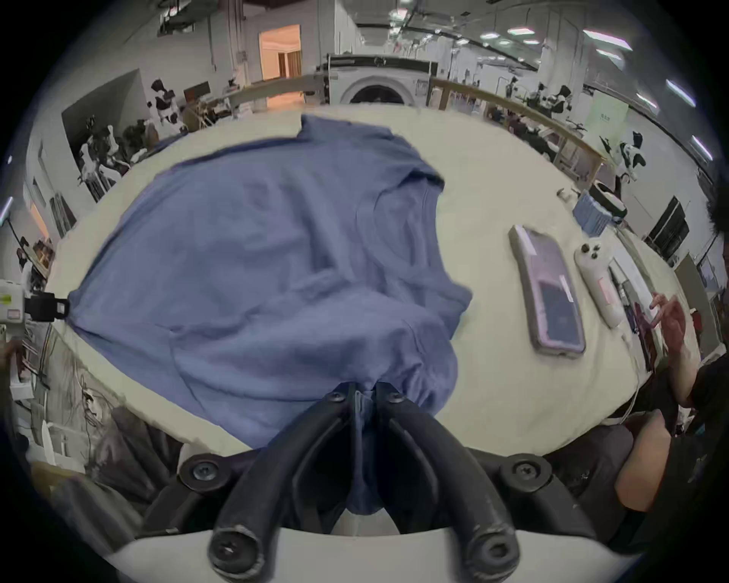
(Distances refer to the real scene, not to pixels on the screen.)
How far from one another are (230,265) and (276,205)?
9.4 centimetres

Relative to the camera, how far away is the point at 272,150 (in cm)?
33.0

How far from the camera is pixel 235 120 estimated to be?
0.705m

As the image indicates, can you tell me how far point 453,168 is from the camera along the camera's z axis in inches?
12.28

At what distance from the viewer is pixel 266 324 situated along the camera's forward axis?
0.133m

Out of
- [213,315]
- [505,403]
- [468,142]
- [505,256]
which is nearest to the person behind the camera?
[505,403]

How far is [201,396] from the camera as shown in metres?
0.107

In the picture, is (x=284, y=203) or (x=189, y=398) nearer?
(x=189, y=398)

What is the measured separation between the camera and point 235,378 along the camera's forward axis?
4.47 inches

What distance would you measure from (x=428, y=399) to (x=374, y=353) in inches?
1.69

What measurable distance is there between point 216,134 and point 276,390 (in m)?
0.928

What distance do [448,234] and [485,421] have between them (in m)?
0.182

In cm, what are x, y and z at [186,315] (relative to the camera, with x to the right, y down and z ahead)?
(-14.8, 2.0, 13.9)

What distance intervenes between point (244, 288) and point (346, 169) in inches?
8.50

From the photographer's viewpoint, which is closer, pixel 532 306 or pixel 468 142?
pixel 532 306

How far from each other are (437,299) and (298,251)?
0.429 ft

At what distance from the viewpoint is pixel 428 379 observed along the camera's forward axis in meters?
0.117

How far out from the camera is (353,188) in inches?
9.78

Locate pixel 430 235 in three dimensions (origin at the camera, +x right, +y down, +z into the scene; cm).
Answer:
(6.6, -5.6, 20.6)

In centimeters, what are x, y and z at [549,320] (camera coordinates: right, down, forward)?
(17.6, 2.7, 15.4)

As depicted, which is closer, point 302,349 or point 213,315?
point 302,349

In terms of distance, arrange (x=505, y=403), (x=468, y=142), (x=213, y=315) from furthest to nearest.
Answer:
(x=468, y=142) > (x=213, y=315) > (x=505, y=403)

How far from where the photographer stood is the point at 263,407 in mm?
110
